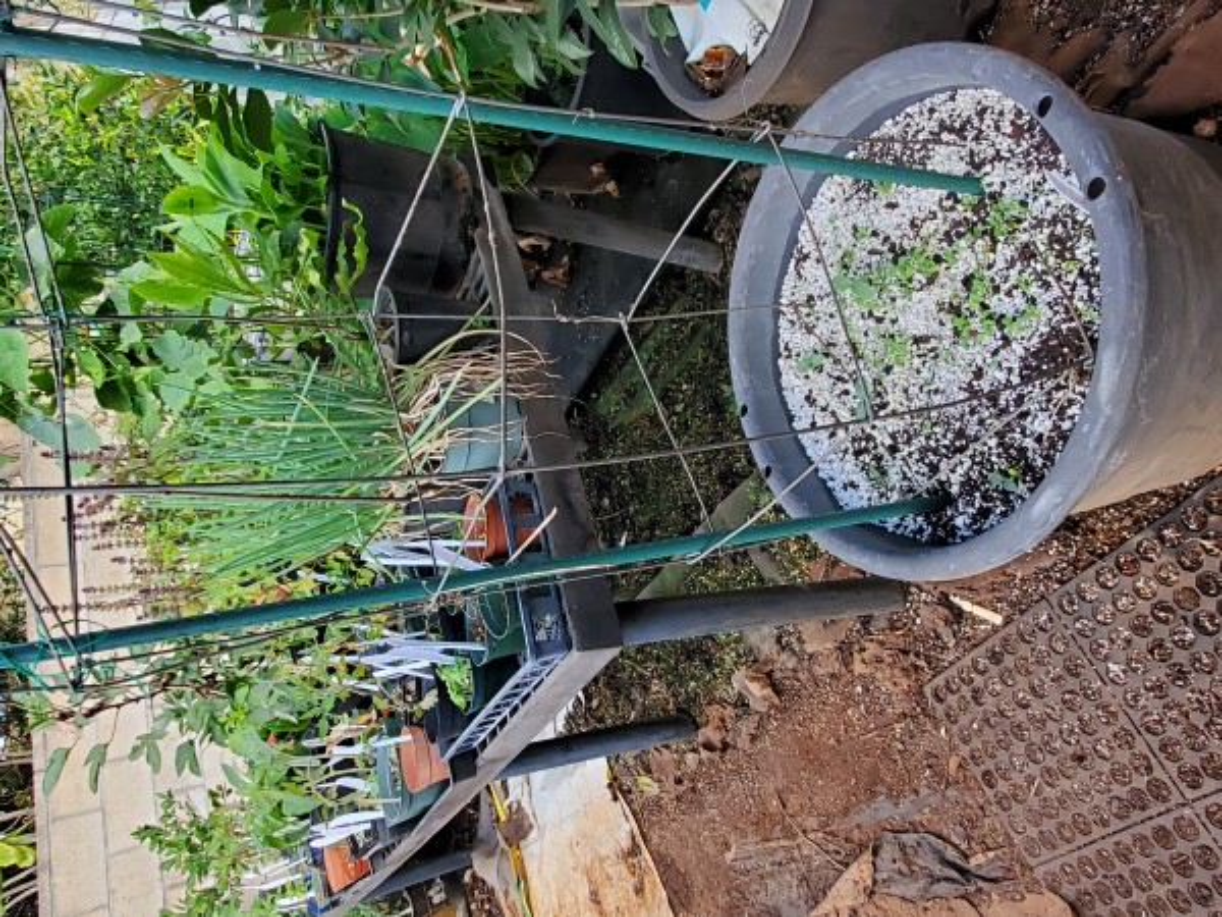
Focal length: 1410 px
The broad green leaf at pixel <198, 272> has a depth from the camera of 5.6 feet.
In the comparison between the spot at pixel <1113, 251> and the black plastic container at pixel <392, 204>, the closer to the camera is the spot at pixel <1113, 251>.
From the viewpoint, the spot at pixel <306, 182> is farther than the spot at pixel <795, 394> by approximately 1.1 feet.
The range from the camera to the spot at pixel <218, 408> is 5.4 feet.
A straight line from the spot at pixel <306, 182> to the broad green leaf at pixel <198, 272> would be 0.8 feet long.
